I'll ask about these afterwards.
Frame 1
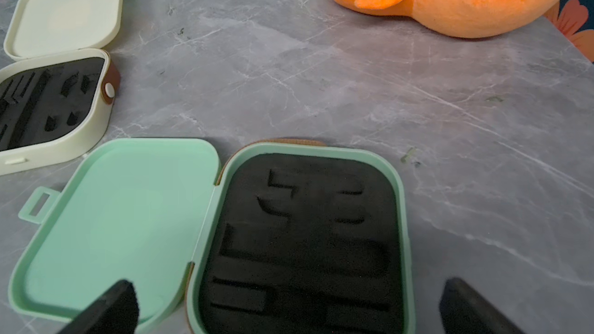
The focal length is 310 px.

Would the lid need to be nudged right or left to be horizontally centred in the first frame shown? Right.
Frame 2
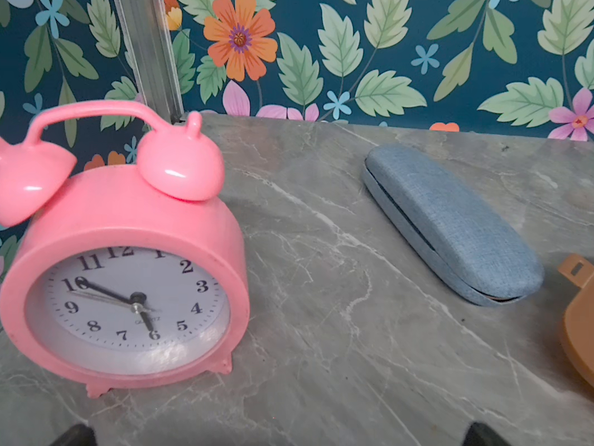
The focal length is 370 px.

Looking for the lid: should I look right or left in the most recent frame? Right.
